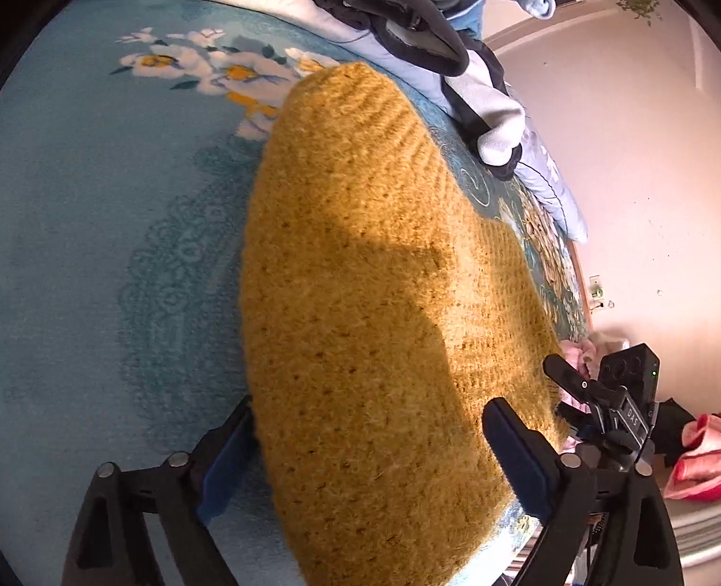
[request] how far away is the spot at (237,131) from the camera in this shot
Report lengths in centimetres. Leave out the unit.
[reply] 14.2
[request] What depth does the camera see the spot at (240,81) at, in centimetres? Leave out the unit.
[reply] 15.0
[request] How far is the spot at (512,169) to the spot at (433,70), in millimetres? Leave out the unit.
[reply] 226
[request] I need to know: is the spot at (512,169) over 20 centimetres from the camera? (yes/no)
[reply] yes
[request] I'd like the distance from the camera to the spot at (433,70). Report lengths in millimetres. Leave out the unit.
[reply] 243
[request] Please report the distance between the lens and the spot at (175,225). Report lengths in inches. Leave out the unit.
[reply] 4.3
